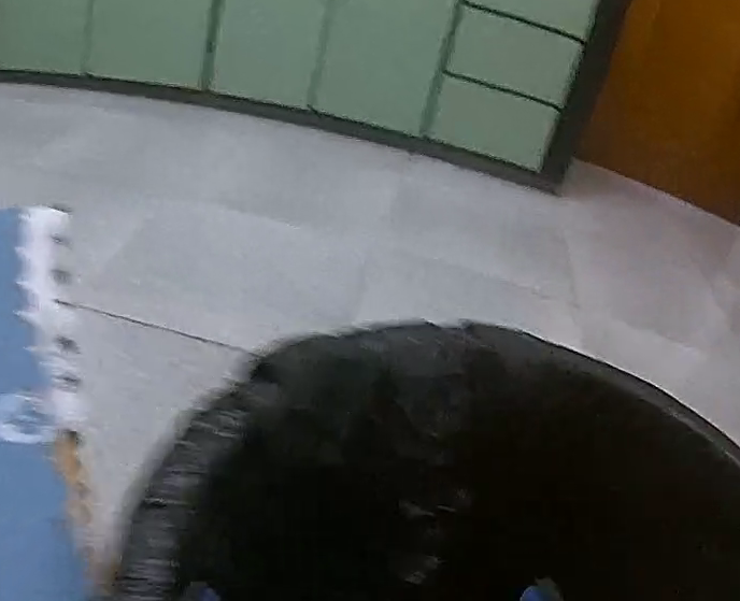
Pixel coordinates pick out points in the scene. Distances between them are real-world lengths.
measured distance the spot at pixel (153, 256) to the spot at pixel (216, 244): 0.14 m.
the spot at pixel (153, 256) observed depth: 1.29 m.
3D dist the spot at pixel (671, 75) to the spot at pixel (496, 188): 0.96 m.
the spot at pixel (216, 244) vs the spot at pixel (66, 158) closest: The spot at pixel (216, 244).
